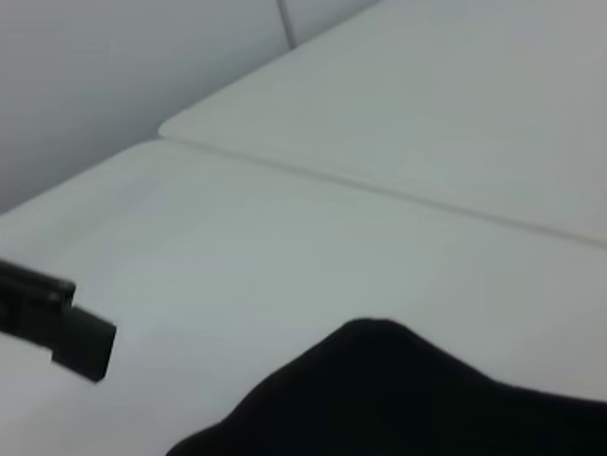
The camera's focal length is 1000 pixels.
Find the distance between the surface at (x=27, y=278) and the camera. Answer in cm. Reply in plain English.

The z-distance from the camera to the surface at (x=27, y=278) is 37.1 cm.

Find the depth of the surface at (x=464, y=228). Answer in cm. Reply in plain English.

The range from the camera to the surface at (x=464, y=228) is 54.3 cm.

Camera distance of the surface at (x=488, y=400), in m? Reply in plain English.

The distance from the camera to the surface at (x=488, y=400) is 0.403 m.

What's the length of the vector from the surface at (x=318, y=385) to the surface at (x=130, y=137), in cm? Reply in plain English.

The vector from the surface at (x=318, y=385) to the surface at (x=130, y=137) has a length of 45.8 cm.

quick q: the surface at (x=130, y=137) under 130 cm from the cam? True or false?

True

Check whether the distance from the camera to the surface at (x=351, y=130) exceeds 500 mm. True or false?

True

